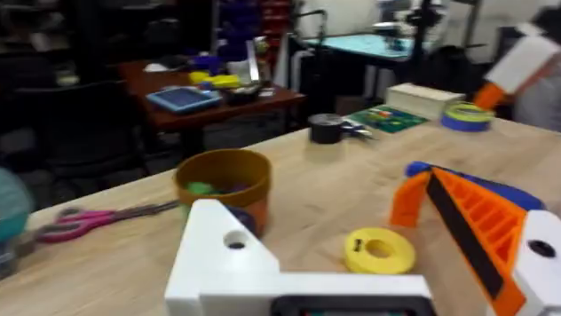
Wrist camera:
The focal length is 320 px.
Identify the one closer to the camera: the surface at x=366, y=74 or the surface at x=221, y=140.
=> Depth-wise, of the surface at x=366, y=74 and the surface at x=221, y=140, the nearer is the surface at x=221, y=140.
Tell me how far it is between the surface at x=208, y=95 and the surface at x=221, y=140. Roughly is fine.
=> The real-world distance between the surface at x=208, y=95 and the surface at x=221, y=140 is approximately 1.8 meters.
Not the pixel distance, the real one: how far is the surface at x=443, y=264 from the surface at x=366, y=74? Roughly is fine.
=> Taking depth into account, the surface at x=443, y=264 and the surface at x=366, y=74 are 4.2 meters apart.
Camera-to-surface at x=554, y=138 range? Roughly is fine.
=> The surface at x=554, y=138 has a depth from the camera of 0.8 meters.
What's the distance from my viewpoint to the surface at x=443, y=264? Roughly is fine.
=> The camera is separated from the surface at x=443, y=264 by 0.4 meters.
